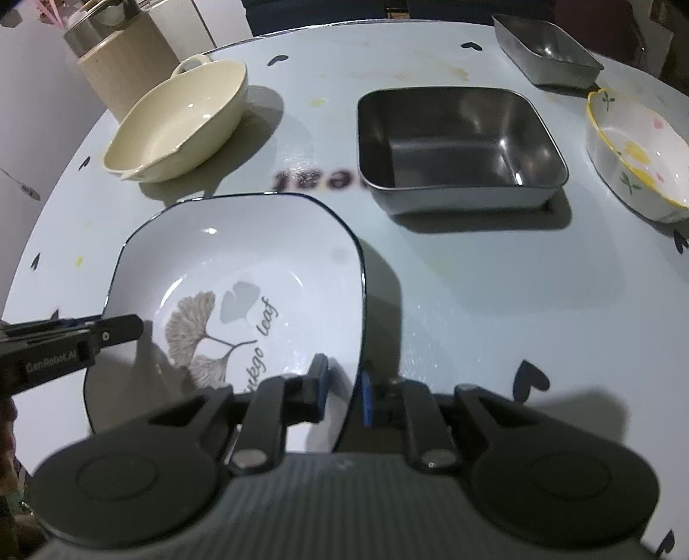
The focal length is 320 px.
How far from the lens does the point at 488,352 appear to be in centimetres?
16.9

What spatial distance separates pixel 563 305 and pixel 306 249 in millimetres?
164

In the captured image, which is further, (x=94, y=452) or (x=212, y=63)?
(x=212, y=63)

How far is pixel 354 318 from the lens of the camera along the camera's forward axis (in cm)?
14.6

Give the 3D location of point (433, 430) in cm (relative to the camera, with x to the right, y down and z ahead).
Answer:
(2.0, 3.1, 6.6)

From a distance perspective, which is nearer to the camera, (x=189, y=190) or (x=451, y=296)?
(x=451, y=296)

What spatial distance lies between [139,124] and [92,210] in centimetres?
12.1

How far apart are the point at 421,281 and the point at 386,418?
119mm

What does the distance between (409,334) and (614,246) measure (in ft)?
0.58

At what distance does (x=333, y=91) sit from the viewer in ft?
0.94

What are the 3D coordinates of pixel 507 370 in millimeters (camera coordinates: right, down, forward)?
(92, 44, 163)

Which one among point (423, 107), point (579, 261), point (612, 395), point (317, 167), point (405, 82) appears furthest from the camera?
point (405, 82)

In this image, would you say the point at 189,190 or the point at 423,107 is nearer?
the point at 423,107

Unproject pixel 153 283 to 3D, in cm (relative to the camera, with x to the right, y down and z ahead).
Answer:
(-14.0, -0.7, 20.4)

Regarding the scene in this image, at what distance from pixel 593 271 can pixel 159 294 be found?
0.31 metres

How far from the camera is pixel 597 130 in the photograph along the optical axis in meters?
0.17

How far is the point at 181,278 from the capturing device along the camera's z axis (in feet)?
0.67

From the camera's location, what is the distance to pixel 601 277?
0.559 ft

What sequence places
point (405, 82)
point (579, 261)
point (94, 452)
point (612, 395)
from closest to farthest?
point (94, 452) < point (612, 395) < point (579, 261) < point (405, 82)

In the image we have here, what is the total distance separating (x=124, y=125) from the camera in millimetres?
270

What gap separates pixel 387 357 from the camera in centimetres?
17.8

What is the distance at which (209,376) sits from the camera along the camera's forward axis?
0.591 feet
